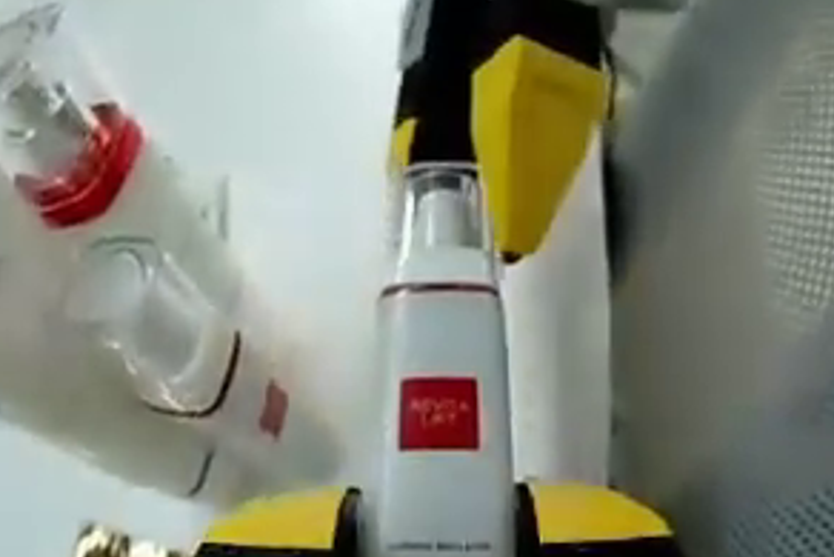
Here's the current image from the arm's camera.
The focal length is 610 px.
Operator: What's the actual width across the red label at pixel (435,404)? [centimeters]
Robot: 1.5 centimeters
